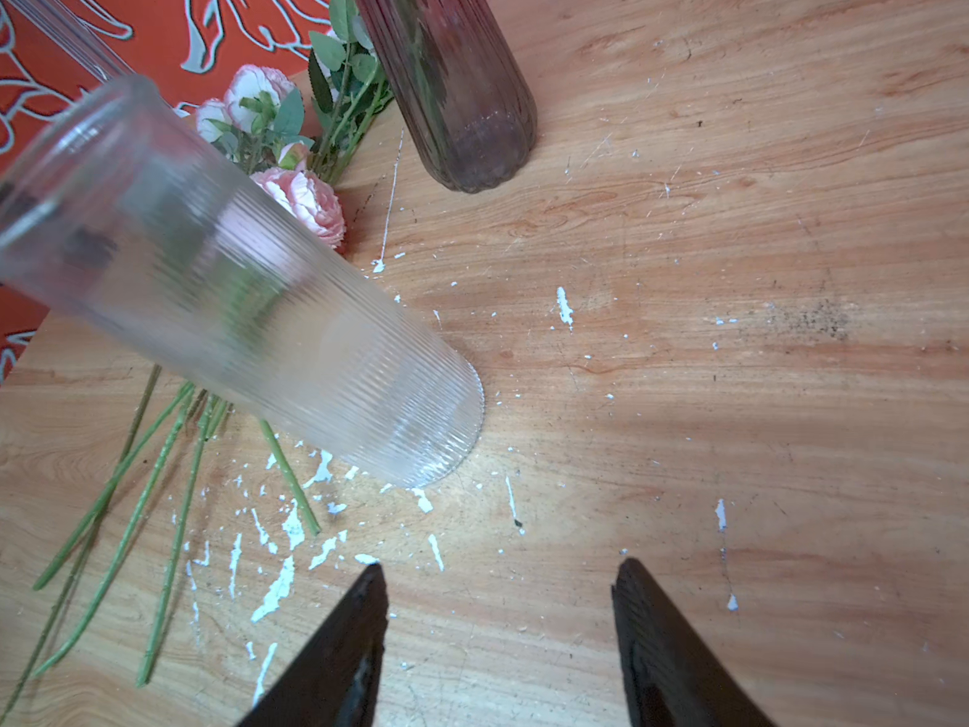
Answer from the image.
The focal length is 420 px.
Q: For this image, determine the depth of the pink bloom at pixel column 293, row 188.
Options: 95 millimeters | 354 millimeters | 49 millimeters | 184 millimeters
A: 354 millimeters
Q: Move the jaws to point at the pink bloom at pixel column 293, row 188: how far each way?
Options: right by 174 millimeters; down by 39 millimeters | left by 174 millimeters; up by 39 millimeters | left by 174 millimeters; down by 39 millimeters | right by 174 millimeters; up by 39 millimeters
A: left by 174 millimeters; up by 39 millimeters
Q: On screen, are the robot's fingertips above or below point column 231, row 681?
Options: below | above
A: above
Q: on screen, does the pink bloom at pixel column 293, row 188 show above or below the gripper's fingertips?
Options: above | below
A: above
